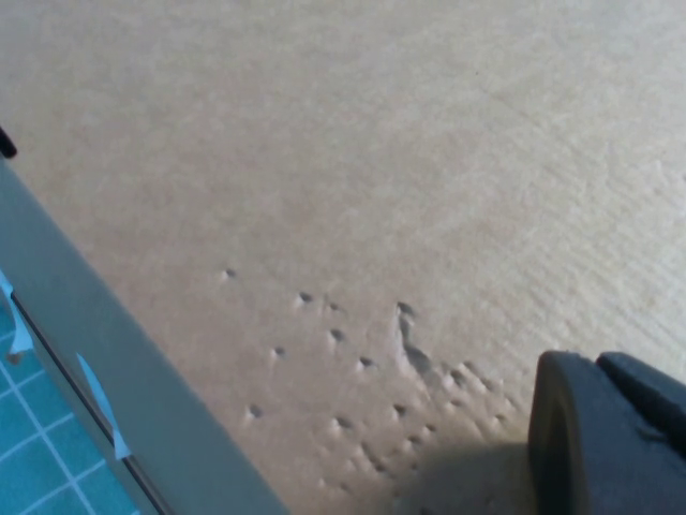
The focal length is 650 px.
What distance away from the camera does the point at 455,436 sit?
118 mm

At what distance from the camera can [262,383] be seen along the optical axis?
0.399 feet

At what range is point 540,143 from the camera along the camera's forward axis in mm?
167

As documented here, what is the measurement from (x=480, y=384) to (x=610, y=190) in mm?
66

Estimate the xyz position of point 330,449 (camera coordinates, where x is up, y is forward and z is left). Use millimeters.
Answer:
(-32, 116, 1)

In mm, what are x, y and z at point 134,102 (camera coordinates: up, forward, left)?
(41, 164, 51)

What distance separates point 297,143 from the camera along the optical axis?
16.0cm

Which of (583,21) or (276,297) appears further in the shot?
(583,21)

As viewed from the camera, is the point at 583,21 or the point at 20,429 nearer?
the point at 583,21

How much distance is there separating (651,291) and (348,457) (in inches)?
3.00

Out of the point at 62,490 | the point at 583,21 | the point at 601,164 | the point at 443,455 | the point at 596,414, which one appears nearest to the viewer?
the point at 596,414

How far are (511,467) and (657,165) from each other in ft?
0.305

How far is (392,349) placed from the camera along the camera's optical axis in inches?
5.02

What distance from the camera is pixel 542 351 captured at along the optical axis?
0.427 feet

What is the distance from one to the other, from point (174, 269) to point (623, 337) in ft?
0.306

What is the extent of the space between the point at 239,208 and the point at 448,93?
0.227 ft

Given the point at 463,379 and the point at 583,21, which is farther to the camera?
the point at 583,21

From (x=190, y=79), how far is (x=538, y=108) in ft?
0.305

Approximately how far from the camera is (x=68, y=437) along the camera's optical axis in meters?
0.378

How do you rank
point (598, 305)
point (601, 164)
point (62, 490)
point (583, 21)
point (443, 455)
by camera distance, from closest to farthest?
1. point (443, 455)
2. point (598, 305)
3. point (601, 164)
4. point (583, 21)
5. point (62, 490)

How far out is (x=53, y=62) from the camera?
0.560ft

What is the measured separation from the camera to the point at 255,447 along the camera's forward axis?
0.376ft

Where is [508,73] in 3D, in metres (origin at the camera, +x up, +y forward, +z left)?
(0.054, 0.184, -0.048)
